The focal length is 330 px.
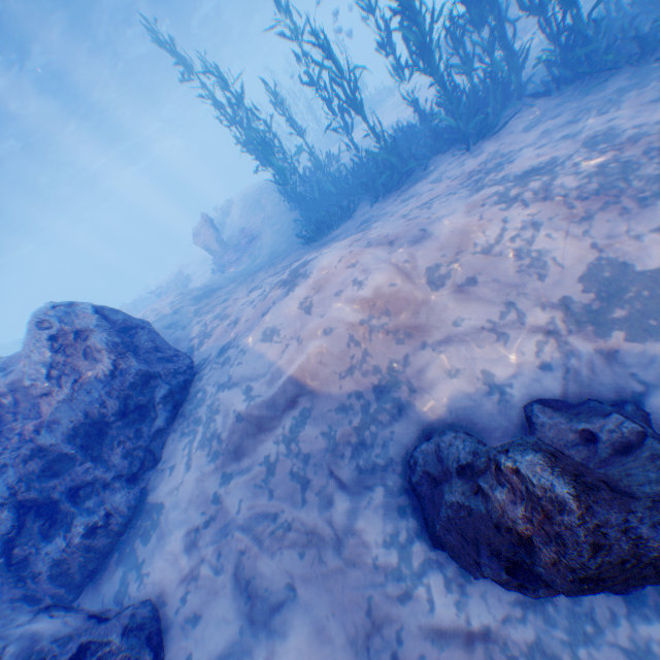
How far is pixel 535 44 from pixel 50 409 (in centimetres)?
1772

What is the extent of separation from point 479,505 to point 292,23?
12584 mm

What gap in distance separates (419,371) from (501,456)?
2083mm

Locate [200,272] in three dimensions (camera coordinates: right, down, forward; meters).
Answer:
(-9.57, -4.23, 24.39)

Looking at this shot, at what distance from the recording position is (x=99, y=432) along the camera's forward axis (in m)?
5.81

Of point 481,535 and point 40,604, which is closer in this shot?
point 481,535

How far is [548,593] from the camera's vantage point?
2.41 meters

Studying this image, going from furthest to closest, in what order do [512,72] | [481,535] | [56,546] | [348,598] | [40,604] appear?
[512,72]
[56,546]
[40,604]
[348,598]
[481,535]

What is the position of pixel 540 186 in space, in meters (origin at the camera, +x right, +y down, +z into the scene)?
(3.31, -2.26, 5.18)

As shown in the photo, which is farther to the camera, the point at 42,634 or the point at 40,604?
the point at 40,604

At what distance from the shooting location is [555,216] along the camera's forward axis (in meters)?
4.72

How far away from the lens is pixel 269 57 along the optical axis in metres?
53.1

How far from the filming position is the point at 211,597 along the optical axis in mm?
4098

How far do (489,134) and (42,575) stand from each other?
1217 centimetres

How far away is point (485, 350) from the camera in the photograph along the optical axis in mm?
4332

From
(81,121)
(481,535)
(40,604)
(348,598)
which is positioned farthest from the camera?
(81,121)

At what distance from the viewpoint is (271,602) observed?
3863mm

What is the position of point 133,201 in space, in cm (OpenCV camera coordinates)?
(-4279, -2796, 7188)

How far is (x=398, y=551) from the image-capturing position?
3.75 m

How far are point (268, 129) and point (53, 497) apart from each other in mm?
11917

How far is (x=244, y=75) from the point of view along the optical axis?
5122 centimetres

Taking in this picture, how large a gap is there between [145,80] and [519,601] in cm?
3746

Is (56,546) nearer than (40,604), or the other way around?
(40,604)
